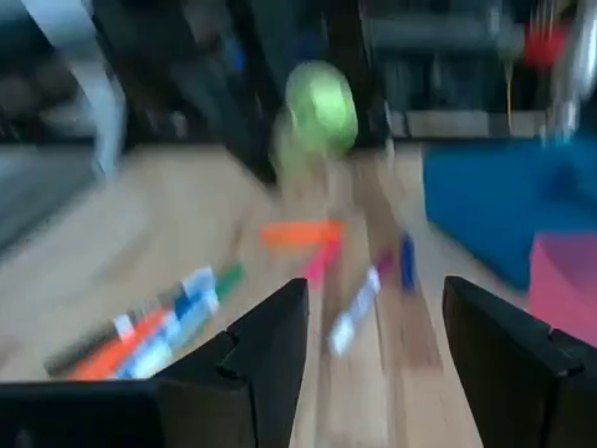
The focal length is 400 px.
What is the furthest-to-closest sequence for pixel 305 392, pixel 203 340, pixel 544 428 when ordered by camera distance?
pixel 203 340 → pixel 305 392 → pixel 544 428

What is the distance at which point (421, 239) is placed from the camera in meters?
0.414

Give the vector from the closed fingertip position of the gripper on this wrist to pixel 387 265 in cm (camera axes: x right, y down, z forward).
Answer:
(6.3, 2.1, 27.0)

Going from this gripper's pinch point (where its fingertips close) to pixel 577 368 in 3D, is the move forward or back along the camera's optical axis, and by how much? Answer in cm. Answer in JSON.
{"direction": "back", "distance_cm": 5.2}

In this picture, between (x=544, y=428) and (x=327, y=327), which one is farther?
(x=327, y=327)

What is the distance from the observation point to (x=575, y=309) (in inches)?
9.06

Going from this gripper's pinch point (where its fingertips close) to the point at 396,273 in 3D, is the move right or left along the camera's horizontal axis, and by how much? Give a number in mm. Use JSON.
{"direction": "right", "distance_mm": 69}

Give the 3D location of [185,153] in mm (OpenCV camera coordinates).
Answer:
(-177, -113, 667)

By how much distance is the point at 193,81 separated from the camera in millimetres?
158

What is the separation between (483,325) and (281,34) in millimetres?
137

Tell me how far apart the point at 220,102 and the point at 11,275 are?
1.136 feet

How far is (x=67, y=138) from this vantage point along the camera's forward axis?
0.712 m

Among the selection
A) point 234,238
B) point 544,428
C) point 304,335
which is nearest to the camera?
point 544,428

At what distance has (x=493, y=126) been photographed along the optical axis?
69.3 cm

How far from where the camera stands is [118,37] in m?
0.146

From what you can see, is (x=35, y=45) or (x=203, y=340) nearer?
(x=35, y=45)

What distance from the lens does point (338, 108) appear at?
10.8 centimetres

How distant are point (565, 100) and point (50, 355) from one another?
25.14 inches

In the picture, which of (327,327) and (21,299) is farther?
(21,299)

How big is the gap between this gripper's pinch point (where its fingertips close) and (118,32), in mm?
126

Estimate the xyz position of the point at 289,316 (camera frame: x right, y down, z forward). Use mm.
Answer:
(-2, 19, 82)

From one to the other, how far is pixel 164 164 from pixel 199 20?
488mm

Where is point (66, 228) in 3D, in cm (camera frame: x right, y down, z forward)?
(-25.3, 0.5, 47.1)

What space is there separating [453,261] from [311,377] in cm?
18.8

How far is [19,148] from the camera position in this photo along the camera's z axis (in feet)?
2.343

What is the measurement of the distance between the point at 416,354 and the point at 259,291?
143 millimetres

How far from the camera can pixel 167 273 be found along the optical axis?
0.388 meters
